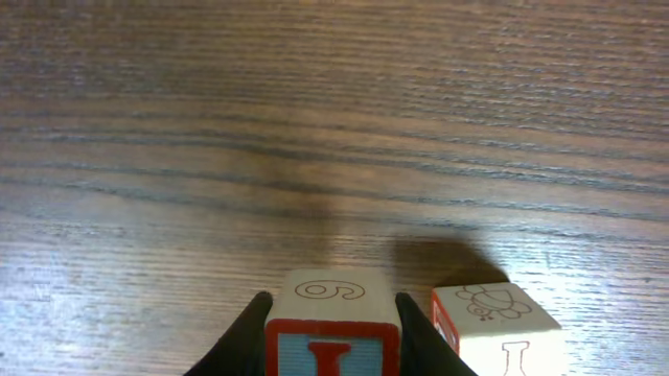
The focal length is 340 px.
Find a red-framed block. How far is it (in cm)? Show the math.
Position in the image: (335, 333)
Edge pixels: (264, 322), (399, 322)
Apparent size = 399 - 264 = 135 px
Real size ≈ 2.9 cm
Distance = focal length × real size / apparent size = 340 × 2.9 / 135 = 7.3 cm
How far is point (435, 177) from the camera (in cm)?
11.8
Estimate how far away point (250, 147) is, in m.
0.116
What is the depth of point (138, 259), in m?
0.125
